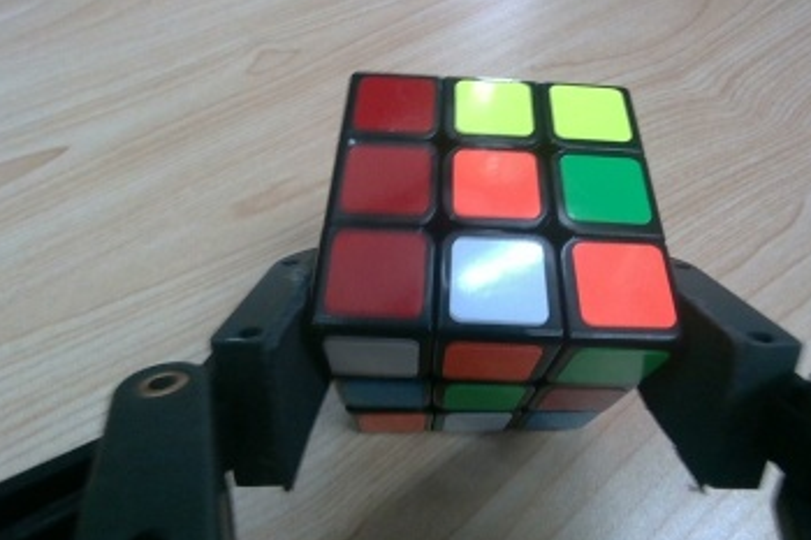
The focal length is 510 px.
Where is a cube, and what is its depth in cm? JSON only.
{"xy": [497, 320], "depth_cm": 6.8}
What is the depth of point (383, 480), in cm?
11.4
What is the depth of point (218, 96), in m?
0.17
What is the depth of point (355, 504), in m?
0.11
